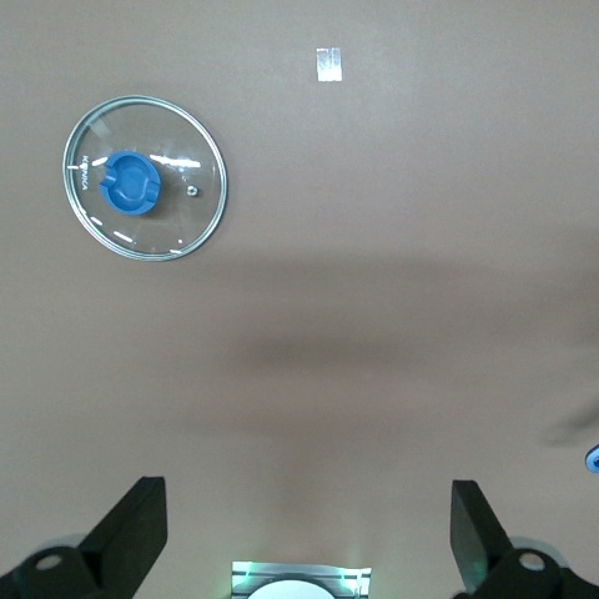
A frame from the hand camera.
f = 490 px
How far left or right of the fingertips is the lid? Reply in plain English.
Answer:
Just about 18.8 cm left.
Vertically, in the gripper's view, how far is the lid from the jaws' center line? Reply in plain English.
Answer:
A correction of 16.1 cm up.
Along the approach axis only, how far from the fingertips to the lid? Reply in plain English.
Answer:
Roughly 33.4 cm.
